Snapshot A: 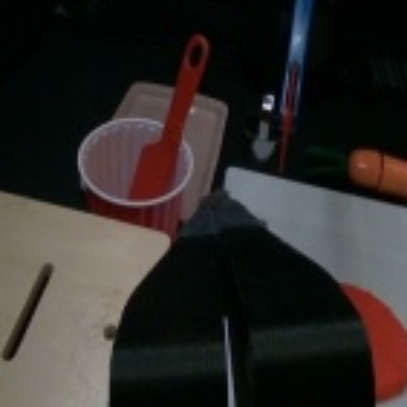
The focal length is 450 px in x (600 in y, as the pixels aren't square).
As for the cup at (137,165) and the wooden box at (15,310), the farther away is the cup.
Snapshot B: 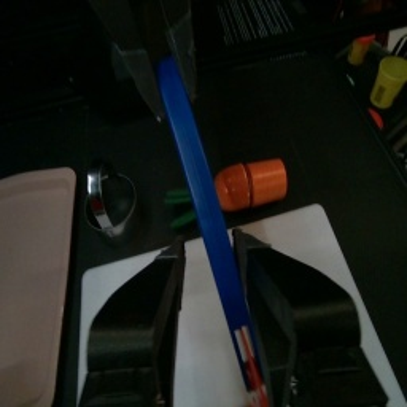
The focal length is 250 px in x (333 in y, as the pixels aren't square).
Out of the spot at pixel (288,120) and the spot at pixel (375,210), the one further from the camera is the spot at pixel (288,120).
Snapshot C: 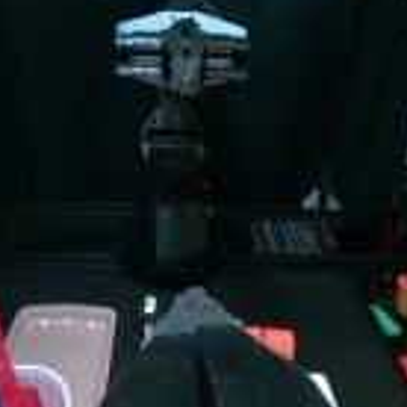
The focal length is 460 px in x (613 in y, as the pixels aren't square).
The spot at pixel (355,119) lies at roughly 39.5 in from the camera.
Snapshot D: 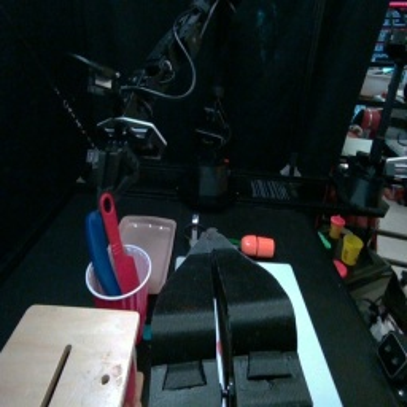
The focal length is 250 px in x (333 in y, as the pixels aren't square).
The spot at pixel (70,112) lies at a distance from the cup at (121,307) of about 23.7 in.
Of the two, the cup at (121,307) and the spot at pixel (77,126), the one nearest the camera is the cup at (121,307).
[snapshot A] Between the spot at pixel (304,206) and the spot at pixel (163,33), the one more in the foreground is the spot at pixel (304,206).
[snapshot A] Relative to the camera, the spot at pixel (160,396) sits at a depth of 2.8 in.
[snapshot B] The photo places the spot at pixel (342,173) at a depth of 11.7 in.
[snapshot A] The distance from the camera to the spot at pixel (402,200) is 22.7 in.
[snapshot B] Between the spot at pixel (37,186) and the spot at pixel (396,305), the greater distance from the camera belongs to the spot at pixel (37,186).
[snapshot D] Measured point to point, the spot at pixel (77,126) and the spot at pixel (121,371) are 27.9 in apart.
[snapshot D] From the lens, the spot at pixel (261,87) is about 34.9 in away.
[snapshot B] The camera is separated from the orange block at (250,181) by 10.5 in.
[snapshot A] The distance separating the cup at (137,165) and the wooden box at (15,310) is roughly 6.7 in.
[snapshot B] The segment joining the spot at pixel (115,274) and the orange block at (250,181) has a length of 6.3 in.
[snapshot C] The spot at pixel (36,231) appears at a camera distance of 33.1 in.
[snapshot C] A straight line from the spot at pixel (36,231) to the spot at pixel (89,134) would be 7.2 in long.
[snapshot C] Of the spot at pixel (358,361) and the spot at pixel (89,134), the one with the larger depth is the spot at pixel (89,134).
